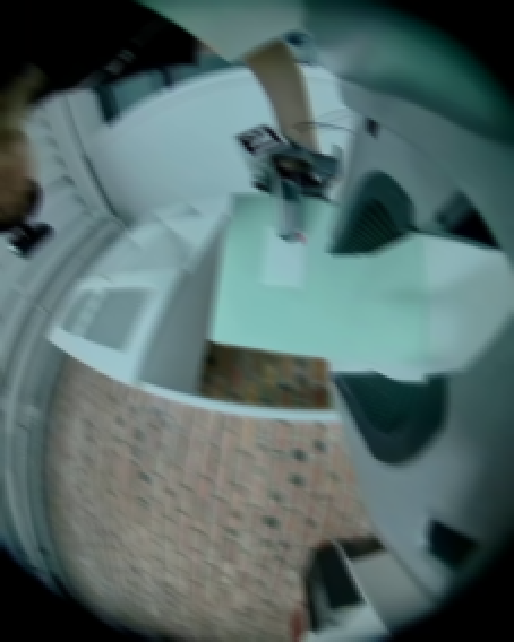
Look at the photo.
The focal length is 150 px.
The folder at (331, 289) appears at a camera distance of 18.0 cm.
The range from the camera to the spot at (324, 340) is 18.2 cm.
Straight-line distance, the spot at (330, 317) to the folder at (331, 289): 3.6 cm.
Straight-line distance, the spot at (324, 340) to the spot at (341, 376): 11.0 cm.
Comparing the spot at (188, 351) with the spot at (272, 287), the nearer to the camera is the spot at (272, 287).
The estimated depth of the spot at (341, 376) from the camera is 7.9 cm.
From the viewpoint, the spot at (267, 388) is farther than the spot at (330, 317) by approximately 31.7 cm.
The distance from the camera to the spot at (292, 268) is 18.7 cm.
